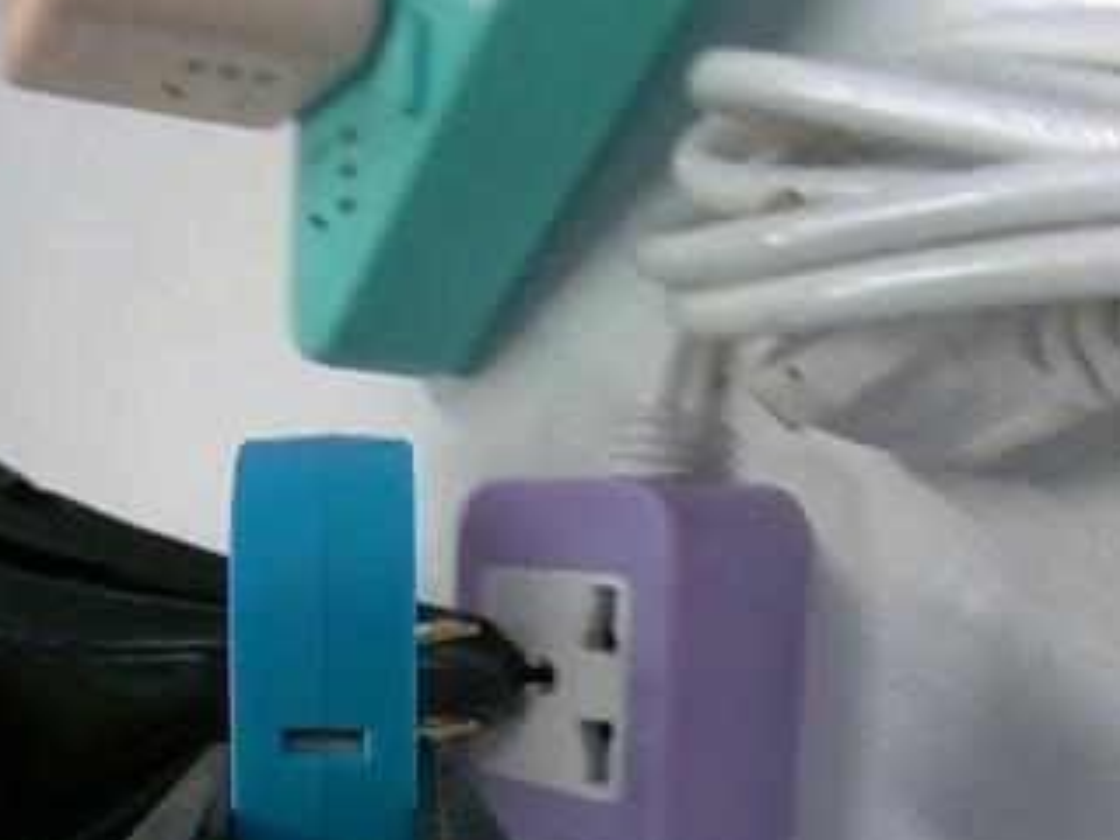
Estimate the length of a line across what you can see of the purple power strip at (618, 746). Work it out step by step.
Physical span ≈ 4.7 cm
Opposite edges: (486, 738), (797, 758)
Apparent span = √((797 - 486)² + (758 - 738)²) = 312 px
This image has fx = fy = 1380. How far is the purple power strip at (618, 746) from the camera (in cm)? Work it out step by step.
Distance = focal length × physical span / apparent span = 1380 × 4.7 / 312 = 20.8 cm
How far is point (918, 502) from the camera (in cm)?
19.2
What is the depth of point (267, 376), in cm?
33.5
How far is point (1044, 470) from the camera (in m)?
0.177
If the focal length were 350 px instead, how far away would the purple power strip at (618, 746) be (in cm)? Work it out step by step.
Distance = focal length × physical span / apparent span = 350 × 4.7 / 312 = 5.3 cm
